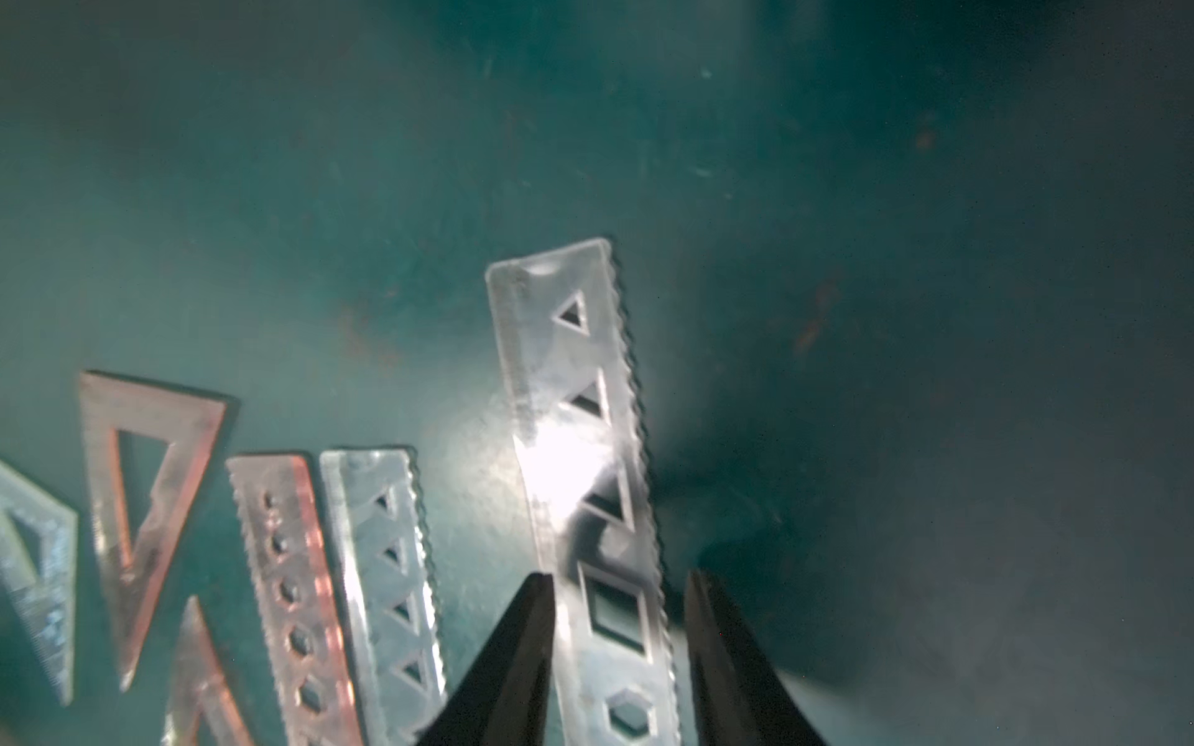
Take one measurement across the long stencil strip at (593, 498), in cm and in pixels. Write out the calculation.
Real size ≈ 3.1 cm
Edge pixels: (529, 510), (647, 490)
Apparent size = √((647 - 529)² + (510 - 490)²) = 120 px
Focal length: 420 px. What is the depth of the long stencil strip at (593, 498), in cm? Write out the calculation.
Distance = focal length · real size / apparent size = 420 · 3.1 / 120 = 10.8 cm
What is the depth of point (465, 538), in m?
0.12
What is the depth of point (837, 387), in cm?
8.7
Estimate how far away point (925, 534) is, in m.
0.09
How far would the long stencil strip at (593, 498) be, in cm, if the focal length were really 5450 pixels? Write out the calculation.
Distance = focal length · real size / apparent size = 5450 · 3.1 / 120 = 140.8 cm
